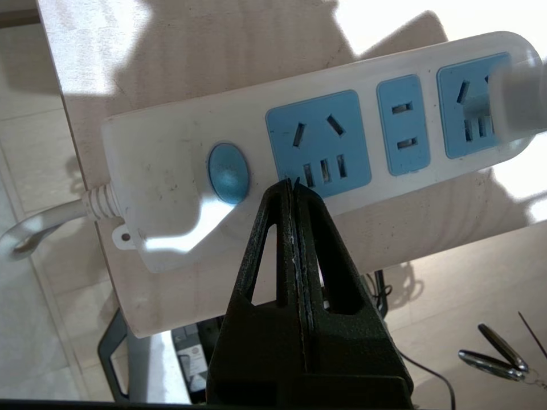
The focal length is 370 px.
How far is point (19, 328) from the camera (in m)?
0.859
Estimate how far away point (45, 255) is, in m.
0.847
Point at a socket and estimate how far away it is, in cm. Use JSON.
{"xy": [469, 116], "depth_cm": 13.6}
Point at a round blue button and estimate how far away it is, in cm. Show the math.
Pixel: (228, 173)
Edge pixels: (224, 143), (232, 204)
Apparent size = √((232 - 224)² + (204 - 143)²) = 62 px
Actual size ≈ 2.0 cm
Depth = focal length × actual size / apparent size = 370 × 2.0 / 62 = 11.9 cm
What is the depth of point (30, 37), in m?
0.763
